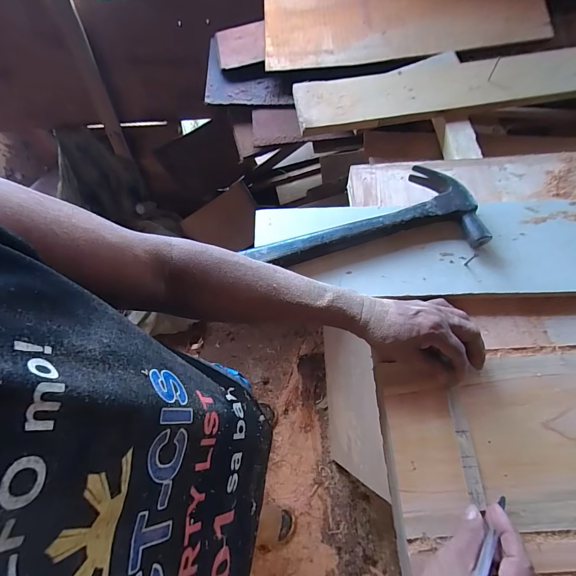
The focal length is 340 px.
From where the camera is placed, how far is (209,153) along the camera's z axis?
1174mm

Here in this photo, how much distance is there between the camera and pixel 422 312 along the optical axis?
1.190 feet

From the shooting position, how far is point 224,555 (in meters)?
0.28

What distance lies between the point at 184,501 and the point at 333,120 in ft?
1.95

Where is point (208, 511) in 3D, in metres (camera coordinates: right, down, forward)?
(-0.061, 0.171, 0.268)

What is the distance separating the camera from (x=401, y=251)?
0.44 m

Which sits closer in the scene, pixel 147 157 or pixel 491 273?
pixel 491 273

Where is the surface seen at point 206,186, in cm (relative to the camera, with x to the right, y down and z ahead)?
(-29.6, -37.3, 124.7)

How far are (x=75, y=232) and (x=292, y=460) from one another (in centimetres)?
113.7

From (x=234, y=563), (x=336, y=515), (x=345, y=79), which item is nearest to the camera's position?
(x=234, y=563)

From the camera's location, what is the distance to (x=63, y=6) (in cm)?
77.4

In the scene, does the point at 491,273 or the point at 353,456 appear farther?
the point at 353,456

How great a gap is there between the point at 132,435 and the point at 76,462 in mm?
33

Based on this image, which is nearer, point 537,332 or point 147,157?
point 537,332

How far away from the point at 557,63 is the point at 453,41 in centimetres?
20.4

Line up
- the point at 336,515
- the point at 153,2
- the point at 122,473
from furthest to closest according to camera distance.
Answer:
the point at 336,515 → the point at 153,2 → the point at 122,473

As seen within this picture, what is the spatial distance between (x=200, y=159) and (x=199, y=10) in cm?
43.6

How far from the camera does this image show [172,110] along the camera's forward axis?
104.1cm

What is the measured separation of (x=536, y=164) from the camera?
1.646ft

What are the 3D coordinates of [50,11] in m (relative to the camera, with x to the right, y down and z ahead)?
(-0.540, -0.633, 0.780)

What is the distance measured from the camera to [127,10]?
2.621ft

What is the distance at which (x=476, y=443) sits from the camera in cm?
36.8

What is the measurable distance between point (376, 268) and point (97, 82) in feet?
3.20
